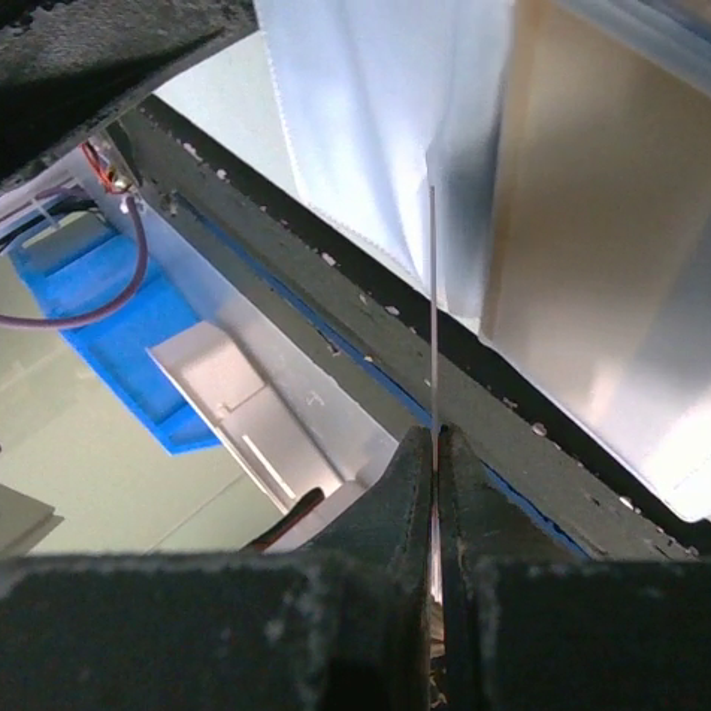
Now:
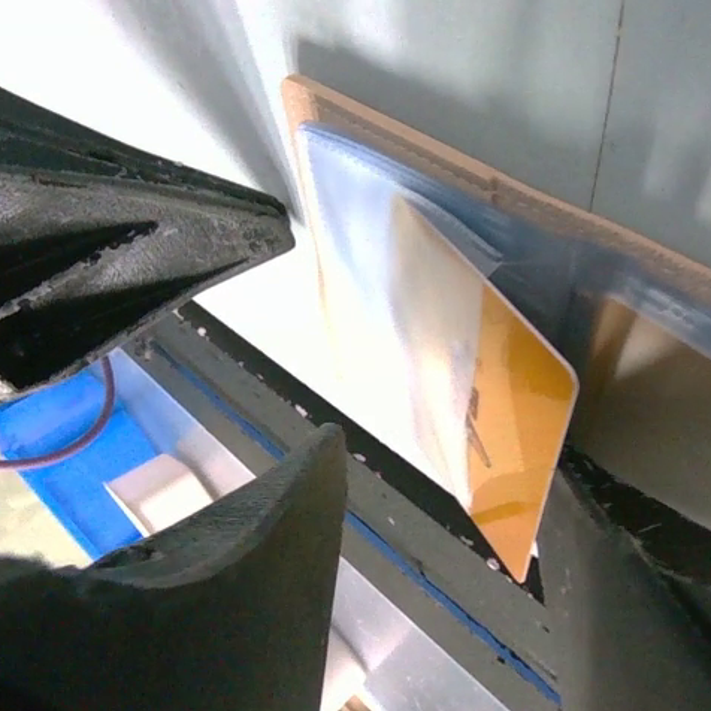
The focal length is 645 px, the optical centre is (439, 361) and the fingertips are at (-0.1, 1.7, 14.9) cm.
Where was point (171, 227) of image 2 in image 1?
out of view
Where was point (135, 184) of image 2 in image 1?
out of view
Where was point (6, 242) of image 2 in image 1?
out of view
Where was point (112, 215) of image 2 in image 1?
out of view
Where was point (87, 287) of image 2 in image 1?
[31, 70]
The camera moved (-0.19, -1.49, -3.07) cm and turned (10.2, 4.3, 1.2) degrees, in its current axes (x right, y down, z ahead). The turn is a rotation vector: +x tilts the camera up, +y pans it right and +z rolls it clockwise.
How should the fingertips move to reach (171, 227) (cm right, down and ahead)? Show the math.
Same point in image 1: out of view, so can't triangulate
Estimated depth ≈ 15.7 cm
Right of the camera = (x - centre x) × depth / focal length = (171 - 439) × 15.7 / 645 = -6.5 cm
Down from the camera = (y - centre y) × depth / focal length = (227 - 361) × 15.7 / 645 = -3.3 cm
From the fingertips = (right, down, depth) - fingertips = (-6.5, -3.3, 15.7) - (-0.1, 1.7, 14.9) = (-6.4, -5.0, 0.8) cm
Between the fingers? no
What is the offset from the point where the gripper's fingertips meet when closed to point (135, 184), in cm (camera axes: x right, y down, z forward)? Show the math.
Same point in image 1: out of view, so can't triangulate
Estimated depth ≈ 14.5 cm
Right of the camera = (x - centre x) × depth / focal length = (135 - 439) × 14.5 / 645 = -6.8 cm
Down from the camera = (y - centre y) × depth / focal length = (184 - 361) × 14.5 / 645 = -4.0 cm
From the fingertips = (right, down, depth) - fingertips = (-6.8, -4.0, 14.5) - (-0.1, 1.7, 14.9) = (-6.7, -5.7, -0.4) cm
Between the fingers? no
